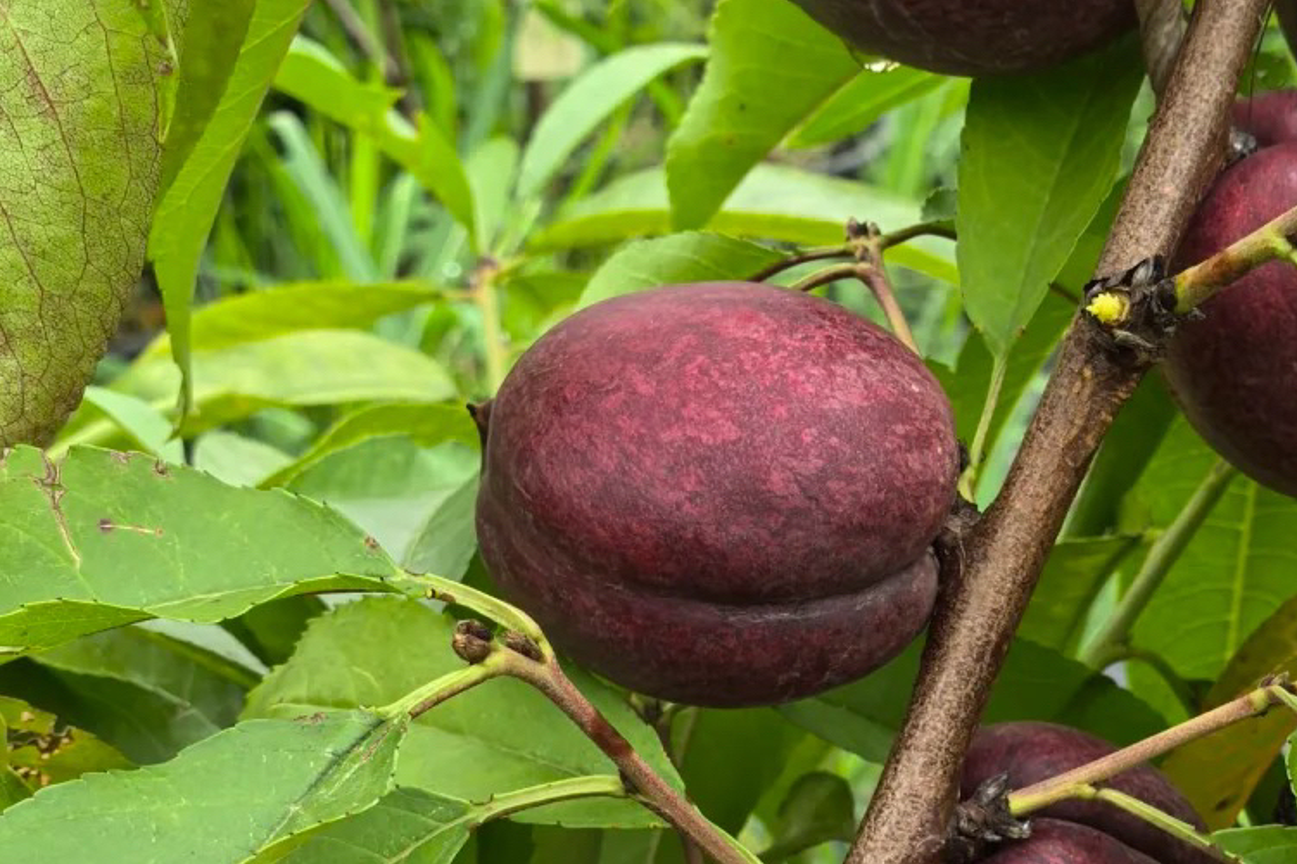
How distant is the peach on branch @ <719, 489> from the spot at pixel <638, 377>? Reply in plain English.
Just about 1.5 centimeters.

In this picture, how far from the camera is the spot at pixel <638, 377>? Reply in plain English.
Somewhere near 36.8 centimeters.

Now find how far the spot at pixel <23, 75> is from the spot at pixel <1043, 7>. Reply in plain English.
About 10.6 centimeters, straight-line.

